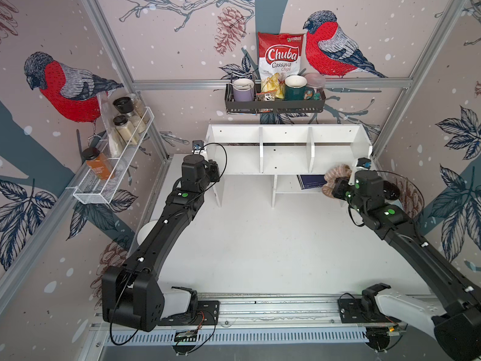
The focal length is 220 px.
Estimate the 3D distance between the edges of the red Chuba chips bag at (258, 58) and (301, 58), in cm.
16.7
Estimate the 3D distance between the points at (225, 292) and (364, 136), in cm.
75.5
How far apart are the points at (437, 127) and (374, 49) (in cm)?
38.8
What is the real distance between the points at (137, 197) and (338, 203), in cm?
92.9
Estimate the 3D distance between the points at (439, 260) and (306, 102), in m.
0.652
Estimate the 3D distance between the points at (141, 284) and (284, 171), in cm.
57.1
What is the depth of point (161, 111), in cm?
107.4
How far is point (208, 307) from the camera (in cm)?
75.0
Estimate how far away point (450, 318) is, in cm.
41.7
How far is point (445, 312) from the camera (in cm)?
46.9
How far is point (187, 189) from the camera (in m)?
0.618
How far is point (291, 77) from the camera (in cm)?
85.9
